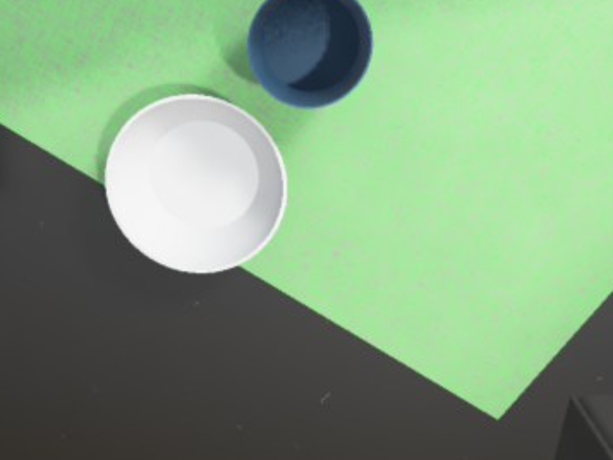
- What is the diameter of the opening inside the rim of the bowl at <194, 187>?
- roughly 5.2 inches
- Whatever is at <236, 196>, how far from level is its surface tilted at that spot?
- roughly 0°
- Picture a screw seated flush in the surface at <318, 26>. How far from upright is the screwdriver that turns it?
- roughly 0°
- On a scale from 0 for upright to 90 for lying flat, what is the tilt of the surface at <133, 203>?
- roughly 33°
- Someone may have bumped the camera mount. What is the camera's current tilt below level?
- roughly 71°
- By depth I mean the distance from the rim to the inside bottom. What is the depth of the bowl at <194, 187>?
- roughly 1.4 inches
